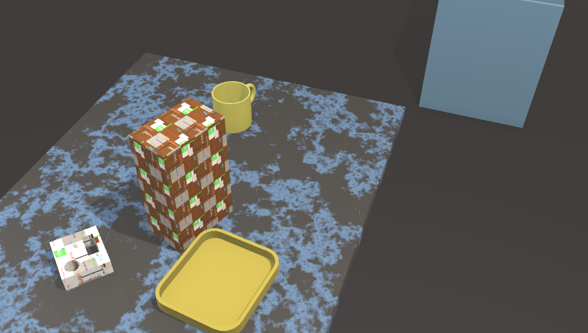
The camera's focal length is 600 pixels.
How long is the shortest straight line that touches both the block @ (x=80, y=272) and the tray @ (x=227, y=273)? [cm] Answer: 10 cm
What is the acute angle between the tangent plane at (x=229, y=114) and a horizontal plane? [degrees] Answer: 90°
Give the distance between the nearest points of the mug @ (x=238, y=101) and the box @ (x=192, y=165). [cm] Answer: 19 cm
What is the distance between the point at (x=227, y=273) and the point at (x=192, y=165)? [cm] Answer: 21 cm
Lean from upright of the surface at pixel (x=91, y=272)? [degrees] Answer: 1°
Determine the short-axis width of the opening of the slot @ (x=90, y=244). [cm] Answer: 2 cm
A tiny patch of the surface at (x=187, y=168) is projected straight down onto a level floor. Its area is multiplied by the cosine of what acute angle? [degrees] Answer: 90°
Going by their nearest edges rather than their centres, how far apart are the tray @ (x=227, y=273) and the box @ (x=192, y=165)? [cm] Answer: 1 cm
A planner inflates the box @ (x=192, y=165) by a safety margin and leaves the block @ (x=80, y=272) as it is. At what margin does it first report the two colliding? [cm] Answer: 9 cm
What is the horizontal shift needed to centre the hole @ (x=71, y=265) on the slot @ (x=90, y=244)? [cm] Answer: 5 cm
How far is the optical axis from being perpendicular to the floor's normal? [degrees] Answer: 43°
